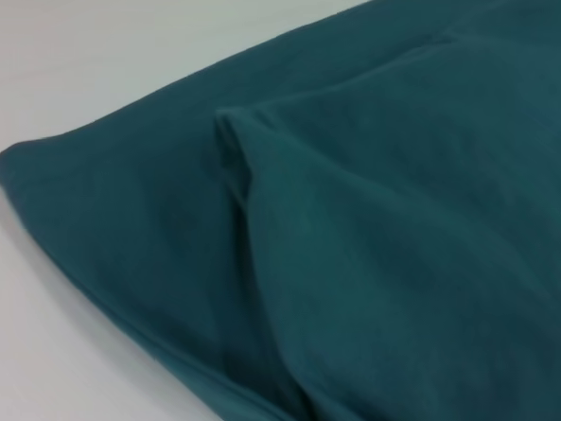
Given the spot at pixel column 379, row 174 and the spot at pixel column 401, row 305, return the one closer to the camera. the spot at pixel column 401, row 305
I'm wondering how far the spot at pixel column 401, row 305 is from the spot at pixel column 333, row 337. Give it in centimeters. 3.3 cm
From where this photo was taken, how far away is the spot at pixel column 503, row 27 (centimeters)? 33.9 cm
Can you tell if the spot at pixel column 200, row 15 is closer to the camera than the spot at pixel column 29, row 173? nope
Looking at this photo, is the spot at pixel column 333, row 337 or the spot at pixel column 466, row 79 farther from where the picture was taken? the spot at pixel column 466, row 79
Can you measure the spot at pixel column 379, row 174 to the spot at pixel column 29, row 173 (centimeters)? 16.1 cm
